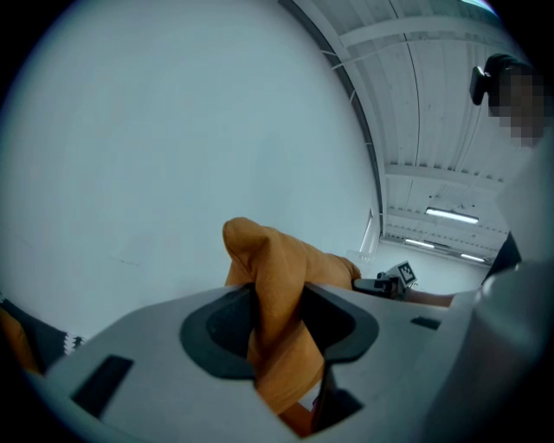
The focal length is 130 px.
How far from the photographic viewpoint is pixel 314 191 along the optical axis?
698 millimetres

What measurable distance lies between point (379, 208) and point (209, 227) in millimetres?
3795

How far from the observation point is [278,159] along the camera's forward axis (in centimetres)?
48.9

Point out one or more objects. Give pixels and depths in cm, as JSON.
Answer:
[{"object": "pinched orange cloth", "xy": [275, 298], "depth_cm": 8.0}]

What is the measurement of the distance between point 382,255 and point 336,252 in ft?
16.300

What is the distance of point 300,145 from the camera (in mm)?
563

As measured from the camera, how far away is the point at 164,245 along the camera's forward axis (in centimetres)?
27.6

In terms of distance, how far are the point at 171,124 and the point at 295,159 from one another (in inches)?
18.75

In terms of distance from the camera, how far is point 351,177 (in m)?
1.098

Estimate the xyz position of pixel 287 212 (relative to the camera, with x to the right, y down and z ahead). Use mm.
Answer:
(45, -36, 579)

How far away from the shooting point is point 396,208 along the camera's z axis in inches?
107.19

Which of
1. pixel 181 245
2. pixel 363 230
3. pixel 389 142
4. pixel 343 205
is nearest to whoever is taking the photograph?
pixel 181 245

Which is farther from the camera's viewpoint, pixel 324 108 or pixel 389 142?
pixel 389 142

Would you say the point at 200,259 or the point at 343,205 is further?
the point at 343,205

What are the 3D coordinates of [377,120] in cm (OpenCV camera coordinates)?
(114.7, -114.8, 105.8)

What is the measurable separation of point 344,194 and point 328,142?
1.507 ft

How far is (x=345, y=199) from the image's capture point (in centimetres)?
105.3

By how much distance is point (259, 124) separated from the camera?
0.401 metres
